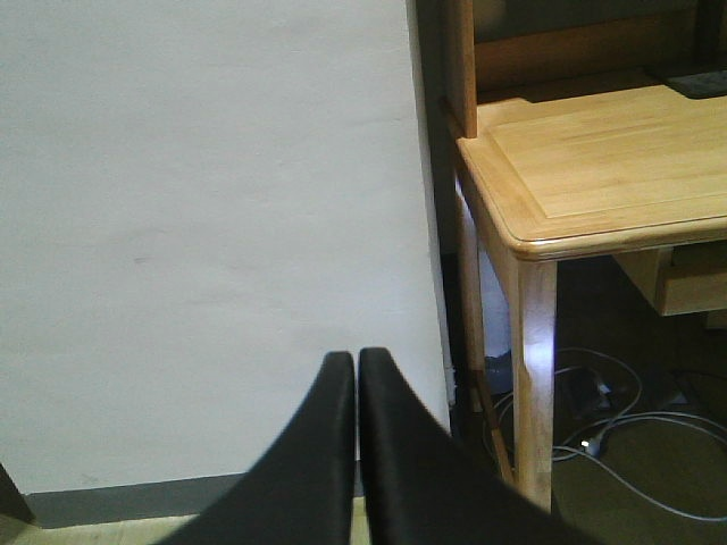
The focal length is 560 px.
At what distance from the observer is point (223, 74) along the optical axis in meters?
0.741

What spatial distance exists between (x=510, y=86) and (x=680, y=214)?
499 mm

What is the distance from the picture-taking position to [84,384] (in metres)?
1.027

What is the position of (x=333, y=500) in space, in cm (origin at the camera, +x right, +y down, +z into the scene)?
(-0.2, 3.0, 6.7)

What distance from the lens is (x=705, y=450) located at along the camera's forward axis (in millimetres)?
1154

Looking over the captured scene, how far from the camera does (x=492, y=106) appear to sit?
895mm

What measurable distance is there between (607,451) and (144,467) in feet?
3.114

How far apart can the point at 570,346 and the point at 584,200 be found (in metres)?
0.978

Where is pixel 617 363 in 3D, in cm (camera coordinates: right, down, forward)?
(65.0, 28.0, 138.2)

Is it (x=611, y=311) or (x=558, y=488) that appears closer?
(x=558, y=488)

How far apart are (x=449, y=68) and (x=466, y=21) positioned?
0.443ft

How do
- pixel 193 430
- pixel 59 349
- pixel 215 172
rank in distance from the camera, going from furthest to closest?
pixel 193 430
pixel 59 349
pixel 215 172

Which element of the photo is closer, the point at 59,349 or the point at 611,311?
the point at 59,349

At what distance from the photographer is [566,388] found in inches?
52.66

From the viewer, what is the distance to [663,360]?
1.371 meters

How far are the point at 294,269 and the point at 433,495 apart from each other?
835 mm

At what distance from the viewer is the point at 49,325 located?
0.959 meters

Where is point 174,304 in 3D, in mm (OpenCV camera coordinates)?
(-289, 93, 933)

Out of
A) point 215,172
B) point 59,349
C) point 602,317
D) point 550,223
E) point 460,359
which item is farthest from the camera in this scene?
point 602,317

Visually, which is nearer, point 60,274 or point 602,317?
point 60,274

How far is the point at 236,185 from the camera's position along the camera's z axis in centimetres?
82.2

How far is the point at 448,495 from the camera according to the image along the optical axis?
68 millimetres

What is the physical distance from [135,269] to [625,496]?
0.998 meters
